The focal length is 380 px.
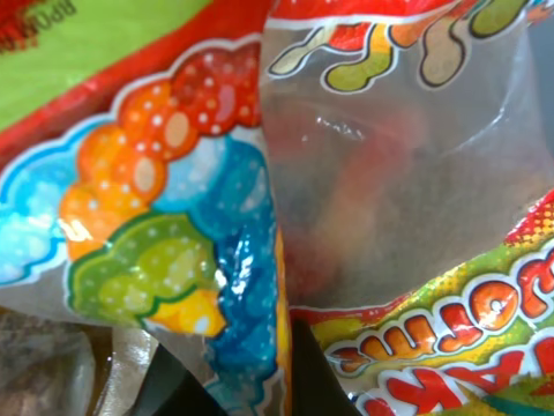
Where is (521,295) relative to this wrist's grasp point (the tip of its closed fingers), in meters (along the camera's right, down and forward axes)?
(0.076, -0.010, 0.014)

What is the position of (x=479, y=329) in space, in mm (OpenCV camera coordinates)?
(57, 35, 110)

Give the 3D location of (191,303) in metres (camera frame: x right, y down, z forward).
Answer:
(-0.014, 0.016, 0.061)

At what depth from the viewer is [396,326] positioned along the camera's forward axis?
108mm

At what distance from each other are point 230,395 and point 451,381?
79 millimetres

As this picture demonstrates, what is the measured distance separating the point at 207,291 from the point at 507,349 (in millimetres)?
95

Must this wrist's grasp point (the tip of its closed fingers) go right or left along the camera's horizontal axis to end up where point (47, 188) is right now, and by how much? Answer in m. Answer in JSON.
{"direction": "left", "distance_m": 0.025}

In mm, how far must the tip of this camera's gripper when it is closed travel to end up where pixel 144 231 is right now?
51

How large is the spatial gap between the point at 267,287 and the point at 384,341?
2.37 inches

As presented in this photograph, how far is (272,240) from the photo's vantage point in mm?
64

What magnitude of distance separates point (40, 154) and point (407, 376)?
0.352 ft

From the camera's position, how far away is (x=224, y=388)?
61 millimetres

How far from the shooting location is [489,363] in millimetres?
111

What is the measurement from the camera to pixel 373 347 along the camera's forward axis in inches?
4.26

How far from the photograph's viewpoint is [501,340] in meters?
0.110

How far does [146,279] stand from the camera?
0.058 m

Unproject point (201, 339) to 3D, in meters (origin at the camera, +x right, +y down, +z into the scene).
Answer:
(-0.013, 0.022, 0.061)

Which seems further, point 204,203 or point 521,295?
point 521,295

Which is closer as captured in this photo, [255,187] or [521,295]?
[255,187]

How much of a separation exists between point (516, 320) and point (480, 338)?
0.036 ft

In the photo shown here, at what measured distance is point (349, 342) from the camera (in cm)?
10.7

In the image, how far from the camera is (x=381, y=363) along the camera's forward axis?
0.356 feet

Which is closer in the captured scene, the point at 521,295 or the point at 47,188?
the point at 47,188
